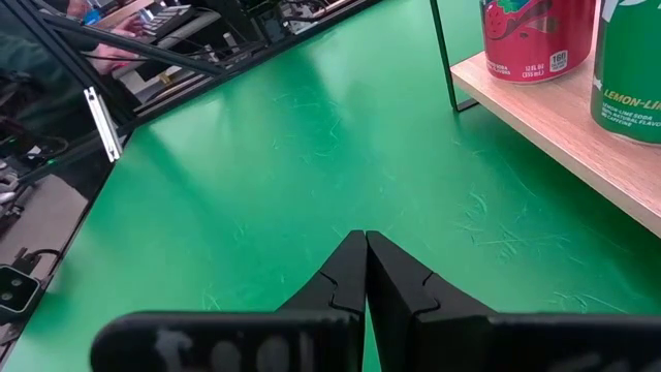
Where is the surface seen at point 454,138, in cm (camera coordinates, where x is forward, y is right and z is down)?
(29.7, 10.7, -4.4)

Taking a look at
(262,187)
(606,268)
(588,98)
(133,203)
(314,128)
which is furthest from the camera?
(133,203)

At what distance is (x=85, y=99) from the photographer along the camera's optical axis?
2.210 feet

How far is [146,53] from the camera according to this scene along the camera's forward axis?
24.80 inches

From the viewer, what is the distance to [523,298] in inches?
7.15

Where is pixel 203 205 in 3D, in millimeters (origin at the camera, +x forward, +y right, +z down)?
(381, -149, 19)

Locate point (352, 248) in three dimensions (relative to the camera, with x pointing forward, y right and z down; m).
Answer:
(0.090, 0.005, 0.016)

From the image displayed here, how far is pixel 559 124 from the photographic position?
0.199 meters

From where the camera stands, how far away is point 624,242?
0.182m

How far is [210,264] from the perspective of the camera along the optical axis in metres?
0.304

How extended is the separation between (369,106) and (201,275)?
0.255 metres

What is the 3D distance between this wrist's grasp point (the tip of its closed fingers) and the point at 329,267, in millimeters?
34

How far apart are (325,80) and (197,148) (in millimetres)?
221

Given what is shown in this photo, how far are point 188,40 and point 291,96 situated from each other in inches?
28.17

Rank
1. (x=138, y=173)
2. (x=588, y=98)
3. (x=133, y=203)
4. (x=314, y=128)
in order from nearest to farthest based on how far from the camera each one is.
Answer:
(x=588, y=98)
(x=314, y=128)
(x=133, y=203)
(x=138, y=173)

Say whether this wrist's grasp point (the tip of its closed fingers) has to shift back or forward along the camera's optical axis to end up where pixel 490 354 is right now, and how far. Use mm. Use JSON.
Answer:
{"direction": "back", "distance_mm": 72}

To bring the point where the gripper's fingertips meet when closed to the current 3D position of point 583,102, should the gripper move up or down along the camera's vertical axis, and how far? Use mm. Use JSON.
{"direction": "up", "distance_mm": 71}

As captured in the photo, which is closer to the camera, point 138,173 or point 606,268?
point 606,268

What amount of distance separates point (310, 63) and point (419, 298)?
0.572 m

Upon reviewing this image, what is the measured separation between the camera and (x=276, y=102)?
1.685 feet

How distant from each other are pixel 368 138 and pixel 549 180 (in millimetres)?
171

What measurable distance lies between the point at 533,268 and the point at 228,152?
1.248 ft

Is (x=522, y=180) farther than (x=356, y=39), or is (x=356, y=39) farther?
(x=356, y=39)

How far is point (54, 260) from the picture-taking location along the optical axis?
17.13 inches

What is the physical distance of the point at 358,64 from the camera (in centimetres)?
49.3

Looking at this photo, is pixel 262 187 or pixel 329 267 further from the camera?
pixel 262 187

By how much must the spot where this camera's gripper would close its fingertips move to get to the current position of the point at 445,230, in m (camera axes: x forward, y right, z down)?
(0.122, 0.067, 0.011)
